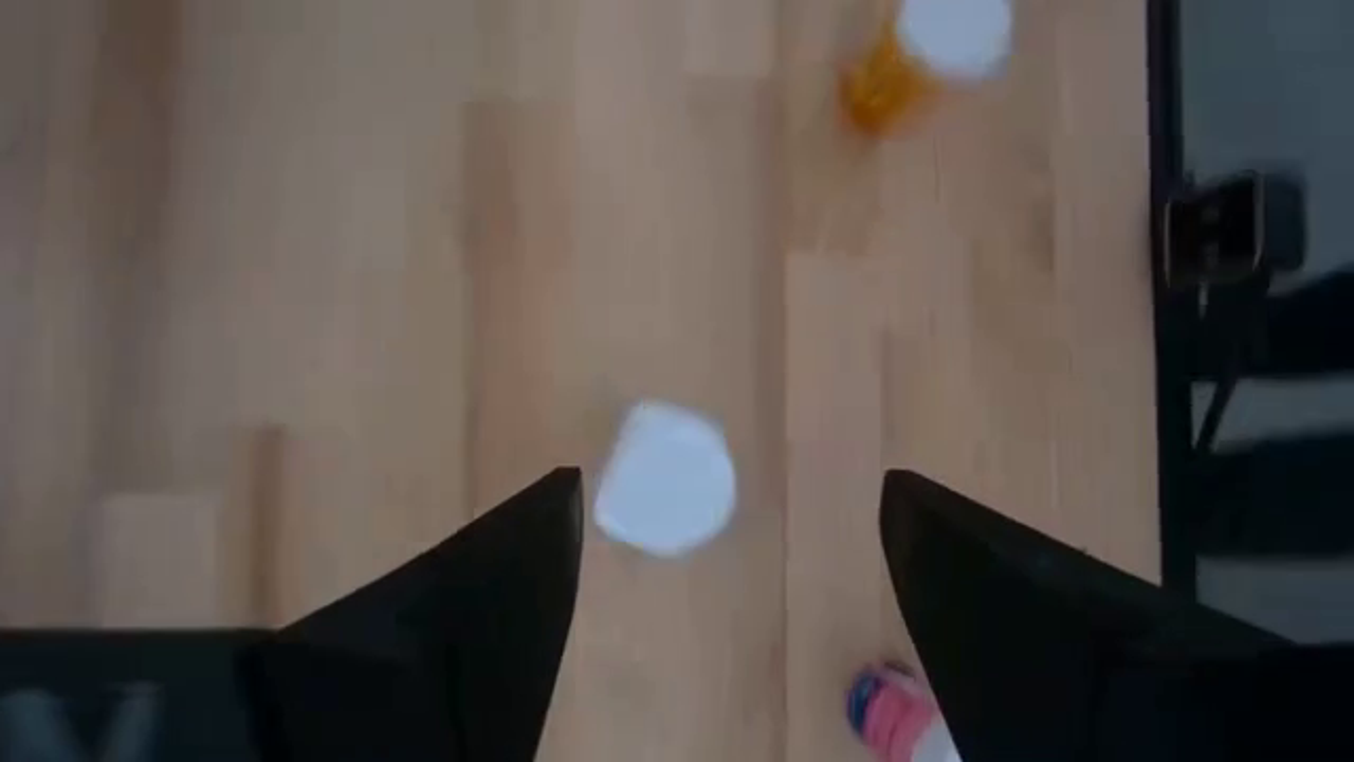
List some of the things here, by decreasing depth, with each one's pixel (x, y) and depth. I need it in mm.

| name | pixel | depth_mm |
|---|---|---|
| pink bottle | [889, 708] | 278 |
| white plastic object | [667, 485] | 217 |

